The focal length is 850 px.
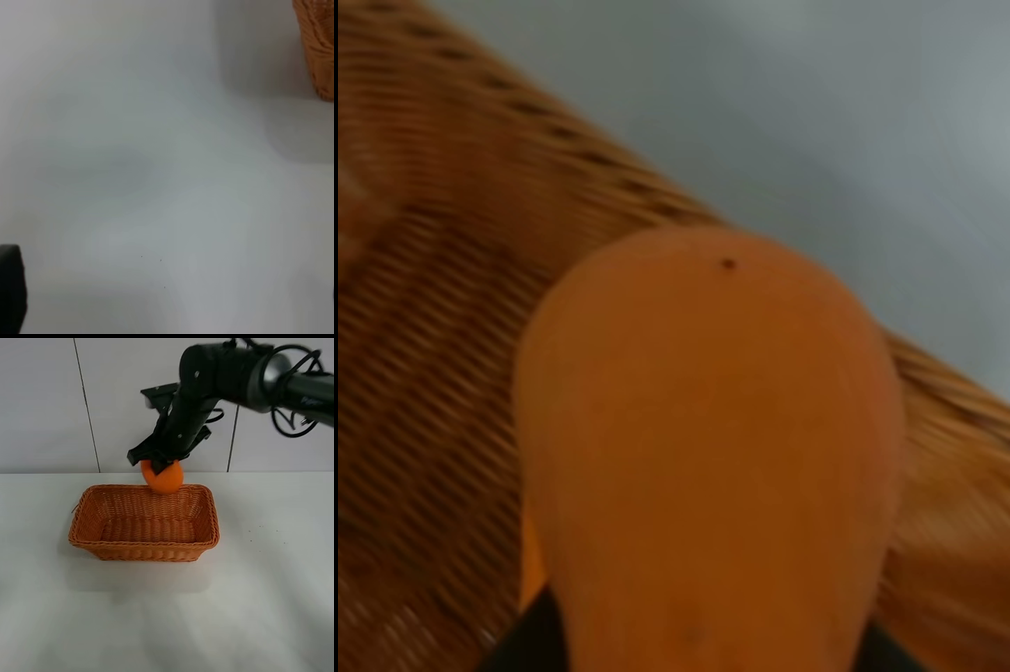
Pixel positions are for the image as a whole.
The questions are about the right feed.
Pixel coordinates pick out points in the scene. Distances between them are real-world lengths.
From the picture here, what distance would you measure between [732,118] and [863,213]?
59mm

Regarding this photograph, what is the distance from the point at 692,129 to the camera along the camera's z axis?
31.4 centimetres

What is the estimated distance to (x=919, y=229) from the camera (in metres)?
0.309

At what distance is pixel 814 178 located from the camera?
0.312 m

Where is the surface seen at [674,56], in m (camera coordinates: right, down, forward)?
(0.000, -0.103, 0.317)

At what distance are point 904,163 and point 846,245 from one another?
3.7 cm

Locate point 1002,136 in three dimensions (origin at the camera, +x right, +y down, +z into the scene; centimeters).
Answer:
(11.8, -7.2, 31.2)

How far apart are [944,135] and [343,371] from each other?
227mm

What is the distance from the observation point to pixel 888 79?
31.5 centimetres

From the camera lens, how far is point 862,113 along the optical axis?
314 millimetres

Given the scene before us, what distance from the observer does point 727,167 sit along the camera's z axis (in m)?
0.312

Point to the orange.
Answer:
(709,449)

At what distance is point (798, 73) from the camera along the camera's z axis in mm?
316

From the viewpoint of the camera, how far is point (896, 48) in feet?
1.039

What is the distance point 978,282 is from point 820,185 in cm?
6.5
